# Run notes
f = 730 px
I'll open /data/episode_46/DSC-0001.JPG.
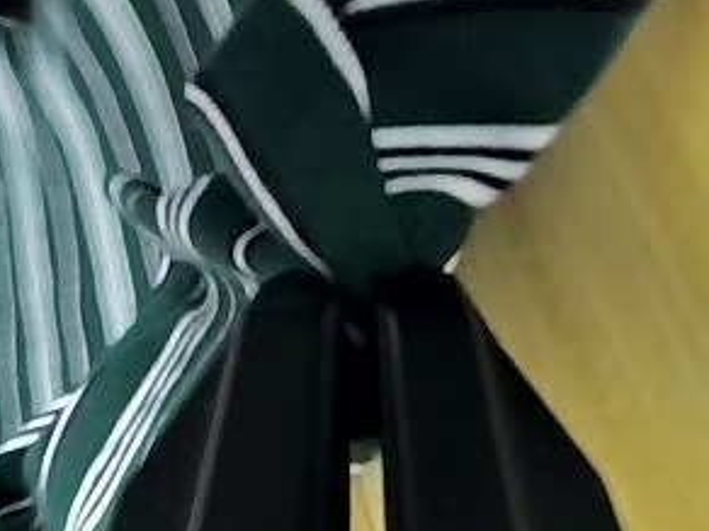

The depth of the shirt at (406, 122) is 89 millimeters.
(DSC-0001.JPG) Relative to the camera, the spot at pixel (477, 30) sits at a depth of 89 millimeters.
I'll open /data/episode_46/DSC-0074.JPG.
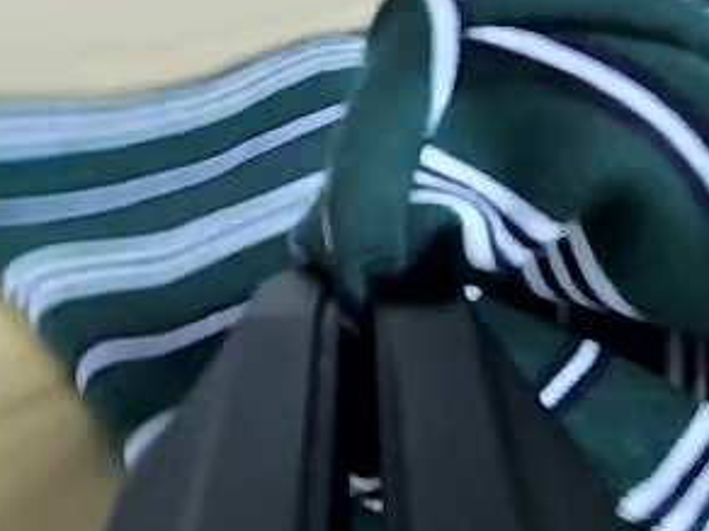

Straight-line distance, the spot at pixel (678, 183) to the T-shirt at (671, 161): 3 millimeters.
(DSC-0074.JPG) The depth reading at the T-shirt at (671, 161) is 88 millimeters.
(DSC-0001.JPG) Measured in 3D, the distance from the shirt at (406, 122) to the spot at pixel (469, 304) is 25 millimeters.
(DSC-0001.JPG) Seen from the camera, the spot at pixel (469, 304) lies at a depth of 78 millimeters.
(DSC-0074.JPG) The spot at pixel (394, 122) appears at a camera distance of 87 millimeters.
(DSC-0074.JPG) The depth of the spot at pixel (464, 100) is 93 millimeters.
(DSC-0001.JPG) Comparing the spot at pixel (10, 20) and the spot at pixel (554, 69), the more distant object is the spot at pixel (10, 20).
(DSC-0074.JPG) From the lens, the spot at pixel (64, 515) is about 105 millimeters away.
